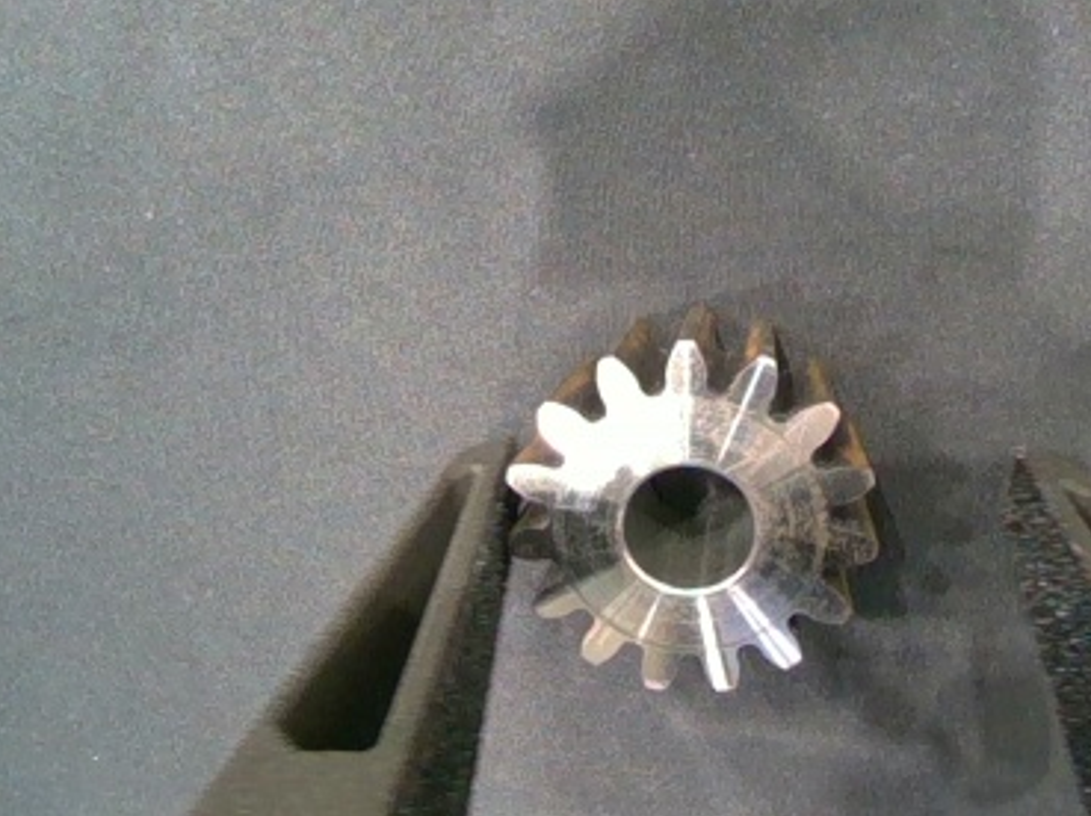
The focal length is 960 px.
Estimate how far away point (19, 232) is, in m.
0.126
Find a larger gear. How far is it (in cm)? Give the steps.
Location: (693, 515)
Endpoints: (575, 377), (800, 617)
Size in the image = √((800 − 575)² + (617 − 377)²) = 329 px
Real size ≈ 3.9 cm
Depth = focal length × real size / size in the image = 960 × 3.9 / 329 = 11.4 cm
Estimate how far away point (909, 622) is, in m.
0.137
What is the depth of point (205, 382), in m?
0.131
